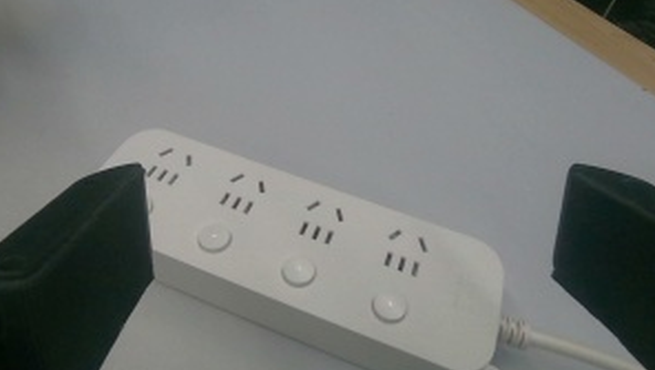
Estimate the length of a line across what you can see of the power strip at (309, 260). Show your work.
Physical size ≈ 7.2 cm
Opposite edges: (285, 332), (334, 192)
Size in the image = √((334 − 285)² + (332 − 192)²) = 148 px
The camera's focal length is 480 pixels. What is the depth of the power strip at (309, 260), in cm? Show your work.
Depth = focal length × physical size / size in the image = 480 × 7.2 / 148 = 23.4 cm
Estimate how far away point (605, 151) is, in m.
0.331
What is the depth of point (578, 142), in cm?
33.6
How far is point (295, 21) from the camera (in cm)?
41.3
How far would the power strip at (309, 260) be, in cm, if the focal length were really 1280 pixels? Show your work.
Depth = focal length × physical size / size in the image = 1280 × 7.2 / 148 = 62.3 cm
